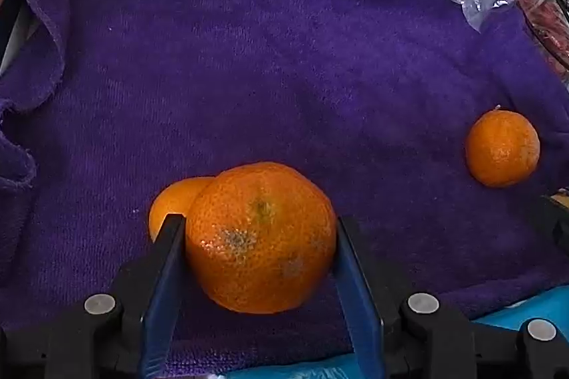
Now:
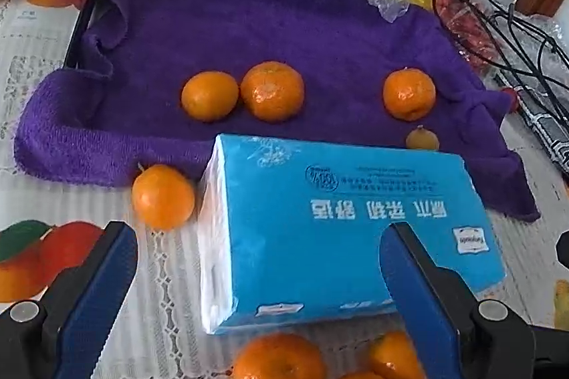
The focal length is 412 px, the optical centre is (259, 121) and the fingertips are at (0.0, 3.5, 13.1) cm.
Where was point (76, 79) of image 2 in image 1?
out of view
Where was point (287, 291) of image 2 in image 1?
out of view
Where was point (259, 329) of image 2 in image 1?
out of view
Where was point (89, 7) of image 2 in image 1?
[3, 31]
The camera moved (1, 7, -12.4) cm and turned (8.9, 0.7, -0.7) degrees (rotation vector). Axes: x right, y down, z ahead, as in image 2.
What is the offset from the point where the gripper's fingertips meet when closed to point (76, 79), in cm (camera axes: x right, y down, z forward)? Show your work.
In image 1: out of view, so can't triangulate
Estimated depth ≈ 22.6 cm
Right of the camera ≈ -10.8 cm
Down from the camera ≈ -2.5 cm
From the fingertips = (right, down, depth) - fingertips = (-10.8, -2.5, 22.6) - (0.0, 3.5, 13.1) = (-10.8, -6.0, 9.5) cm
Would closing now pinch that exact spot? no
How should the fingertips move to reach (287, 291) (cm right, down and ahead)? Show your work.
In image 1: out of view, so can't triangulate
Estimated depth ≈ 15.2 cm
Right of the camera ≈ 1.1 cm
Down from the camera ≈ 6.6 cm
From the fingertips = (right, down, depth) - fingertips = (1.1, 6.6, 15.2) - (0.0, 3.5, 13.1) = (1.1, 3.1, 2.1) cm
Would closing now pinch that exact spot? no
